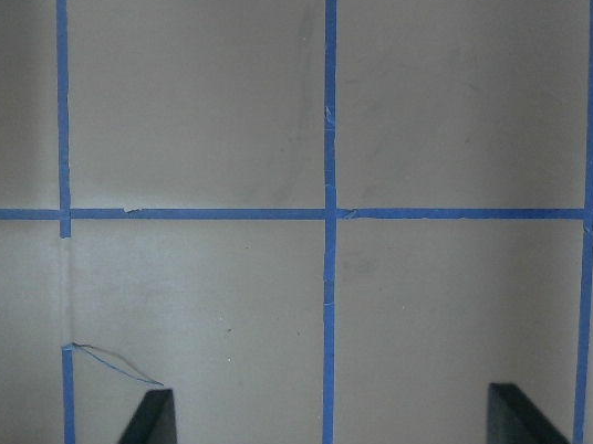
Query: Is pixel (110, 88) nearer than 30 cm to the camera or not?
Result: No.
Query: Checking: how far is pixel (386, 379) from my camera right now, in centimeters?
Result: ~48.9 cm.
Query: Can you tell how far pixel (466, 430) is from the camera, in centimeters?
Result: ~49.4 cm.
